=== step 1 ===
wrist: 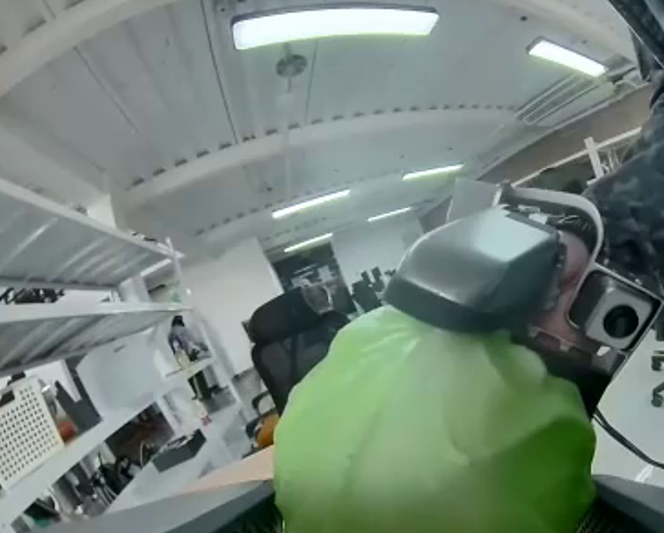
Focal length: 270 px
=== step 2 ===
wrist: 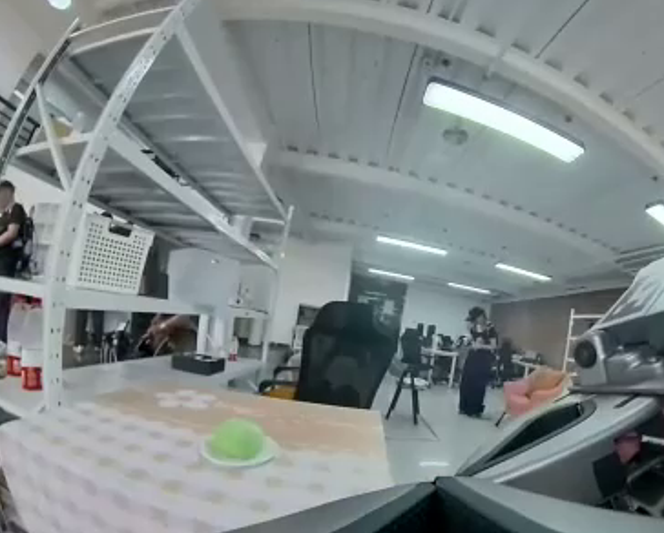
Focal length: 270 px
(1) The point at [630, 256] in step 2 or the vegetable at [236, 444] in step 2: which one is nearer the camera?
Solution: I'd say the vegetable at [236, 444] in step 2.
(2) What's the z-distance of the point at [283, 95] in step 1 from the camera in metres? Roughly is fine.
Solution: Its depth is about 2.2 meters.
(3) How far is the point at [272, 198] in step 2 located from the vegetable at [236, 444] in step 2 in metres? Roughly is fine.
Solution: Close to 1.9 meters.
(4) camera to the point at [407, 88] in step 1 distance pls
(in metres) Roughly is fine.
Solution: Looks like 2.8 meters.
